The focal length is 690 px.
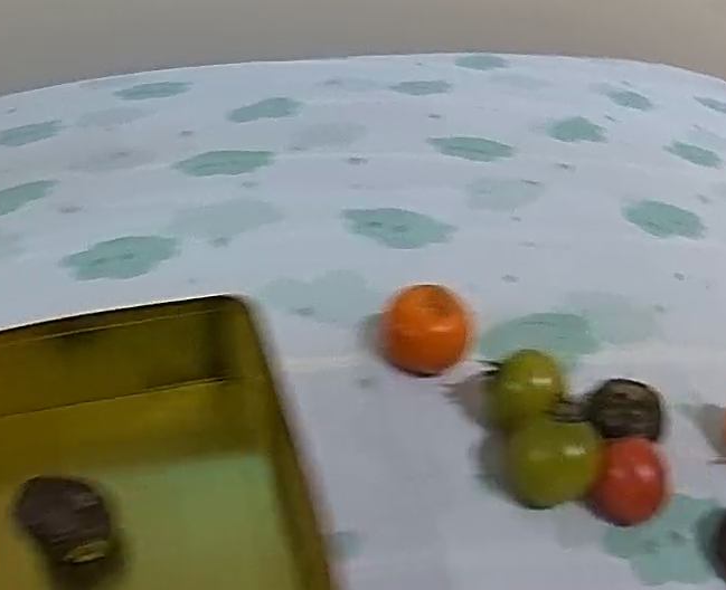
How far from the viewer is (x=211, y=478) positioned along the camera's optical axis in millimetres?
257

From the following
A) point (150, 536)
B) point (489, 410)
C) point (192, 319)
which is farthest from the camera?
point (489, 410)

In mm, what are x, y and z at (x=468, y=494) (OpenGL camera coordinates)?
(44, -76, -264)

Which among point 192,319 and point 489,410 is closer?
point 192,319

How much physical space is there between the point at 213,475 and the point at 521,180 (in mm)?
324

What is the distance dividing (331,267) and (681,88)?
59.9 cm

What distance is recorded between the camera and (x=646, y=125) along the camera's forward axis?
61.3 centimetres

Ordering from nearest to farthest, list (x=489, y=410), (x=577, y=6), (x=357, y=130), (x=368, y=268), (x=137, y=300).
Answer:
(x=489, y=410) < (x=137, y=300) < (x=368, y=268) < (x=357, y=130) < (x=577, y=6)

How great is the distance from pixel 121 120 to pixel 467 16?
533 millimetres

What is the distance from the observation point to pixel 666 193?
1.635 feet

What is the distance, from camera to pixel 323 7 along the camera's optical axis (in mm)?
837

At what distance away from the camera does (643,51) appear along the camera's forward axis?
0.950 metres

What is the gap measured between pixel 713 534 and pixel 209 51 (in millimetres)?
782

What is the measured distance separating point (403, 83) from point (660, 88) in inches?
12.82

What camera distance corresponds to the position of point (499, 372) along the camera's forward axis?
28.4 cm

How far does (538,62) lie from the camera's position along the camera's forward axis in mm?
731

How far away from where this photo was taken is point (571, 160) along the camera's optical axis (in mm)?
524

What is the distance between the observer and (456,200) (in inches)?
17.72

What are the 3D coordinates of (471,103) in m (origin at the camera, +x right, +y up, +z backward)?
(0.104, 0.171, -0.600)

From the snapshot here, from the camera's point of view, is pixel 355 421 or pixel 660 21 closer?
pixel 355 421

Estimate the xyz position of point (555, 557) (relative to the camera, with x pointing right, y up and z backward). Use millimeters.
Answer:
(78, -93, -244)

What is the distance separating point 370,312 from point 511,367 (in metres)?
0.092

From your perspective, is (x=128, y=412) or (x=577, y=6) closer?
(x=128, y=412)
